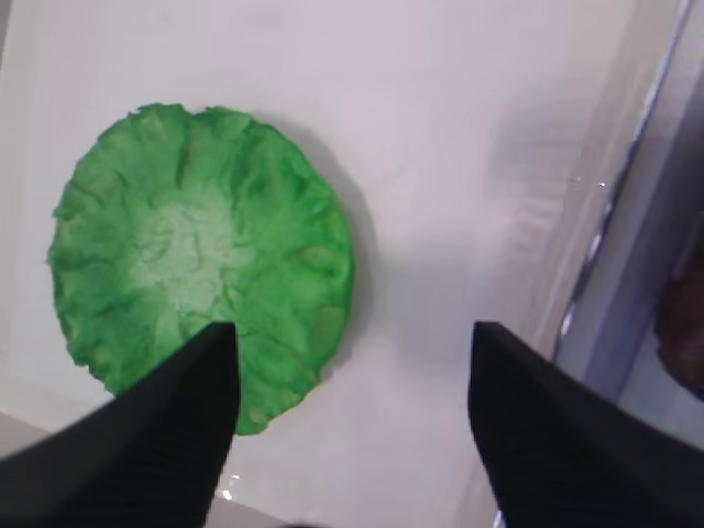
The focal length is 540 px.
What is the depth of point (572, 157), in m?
0.18
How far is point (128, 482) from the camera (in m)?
0.07
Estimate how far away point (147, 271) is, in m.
0.20
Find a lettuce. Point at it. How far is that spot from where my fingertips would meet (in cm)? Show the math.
Where the fingertips would meet: pixel (353, 357), depth ≈ 12.2 cm
Lettuce: pixel (205, 260), depth ≈ 19.4 cm
Forward = object depth − fingertip depth = 19.4 − 12.2 = 7.2 cm
Right of the fingertips ≈ -5.4 cm
Down from the fingertips ≈ -2.0 cm
Straight-line distance = √(forward² + right² + down²) = √(7.2² + (-5.4)² + (-2.0)²) = 9.2 cm
